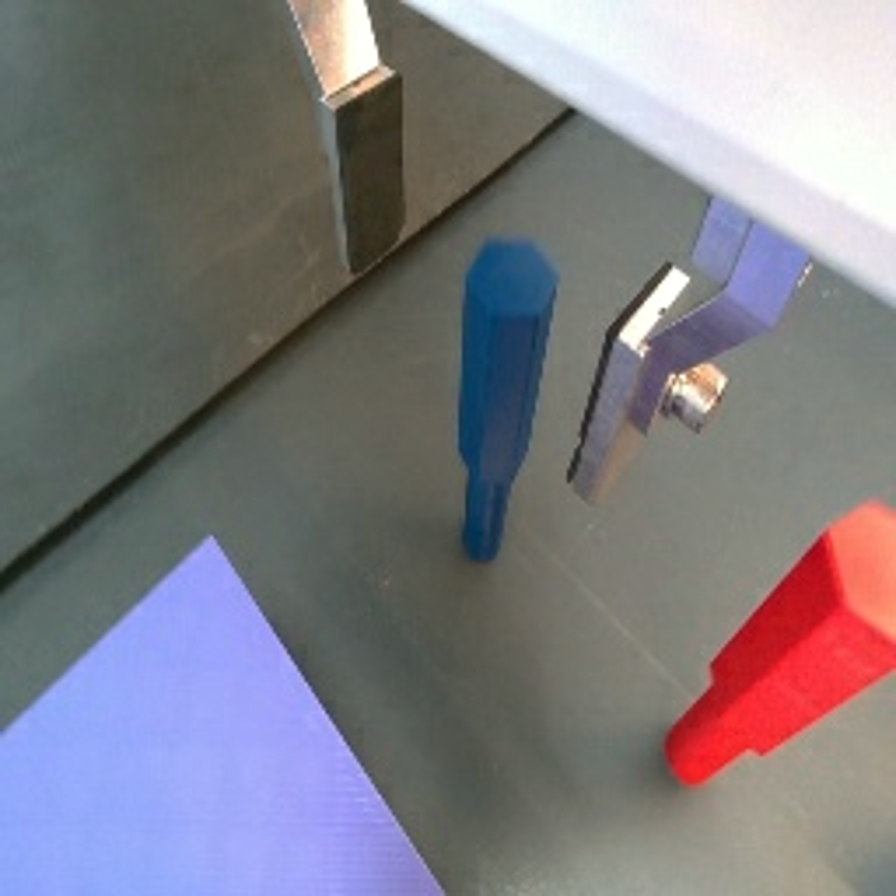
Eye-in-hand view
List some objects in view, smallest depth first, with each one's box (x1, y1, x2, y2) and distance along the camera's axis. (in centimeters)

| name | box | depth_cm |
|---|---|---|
| red plastic peg | [665, 504, 896, 784] | 10.2 |
| purple square sheet | [0, 539, 441, 896] | 12.7 |
| blue plastic peg | [458, 242, 560, 560] | 13.1 |

